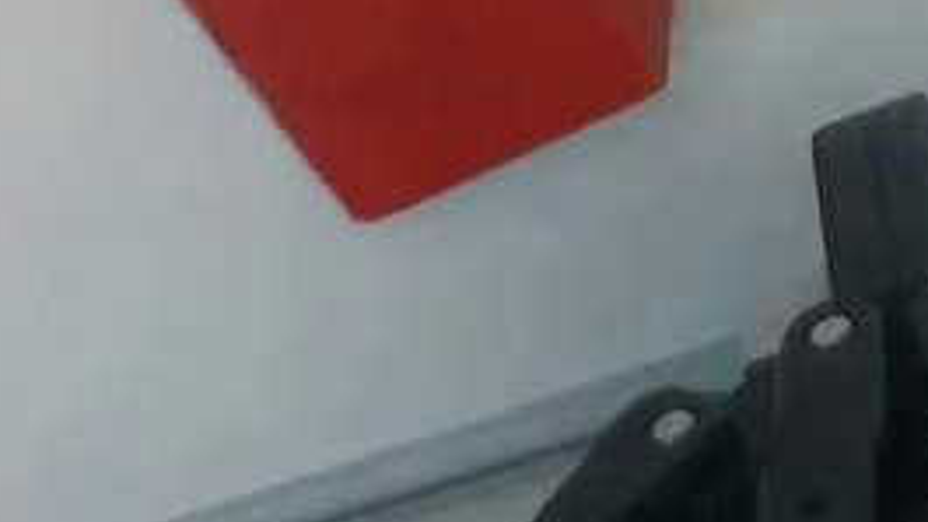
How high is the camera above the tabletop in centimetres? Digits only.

28.6

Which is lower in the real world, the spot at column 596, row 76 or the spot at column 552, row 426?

spot at column 552, row 426

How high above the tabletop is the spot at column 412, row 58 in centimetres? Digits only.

5.0

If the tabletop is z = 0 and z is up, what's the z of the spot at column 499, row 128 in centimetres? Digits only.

5.0

